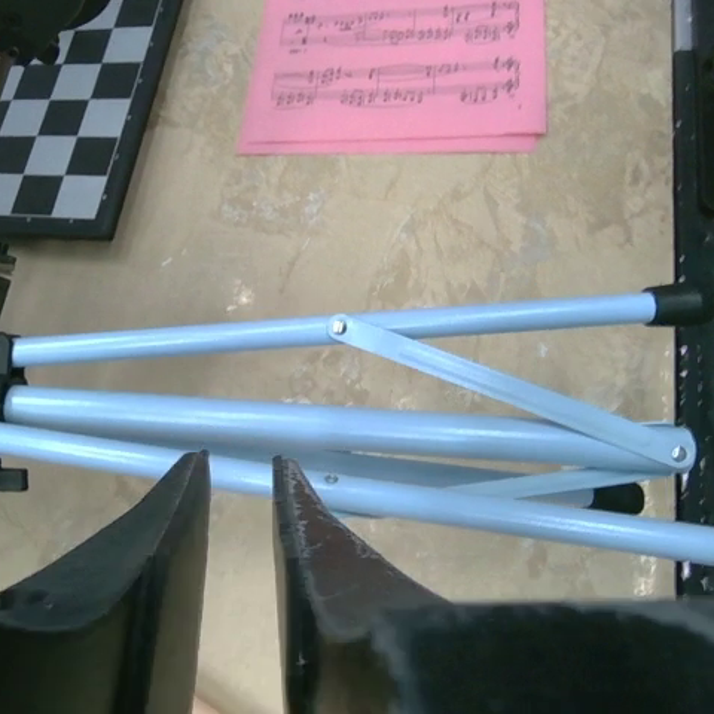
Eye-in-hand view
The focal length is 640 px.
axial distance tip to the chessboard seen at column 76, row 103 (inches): 15.9
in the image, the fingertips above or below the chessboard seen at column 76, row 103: below
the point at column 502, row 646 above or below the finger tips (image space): below
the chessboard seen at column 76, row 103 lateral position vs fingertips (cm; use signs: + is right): -14.5
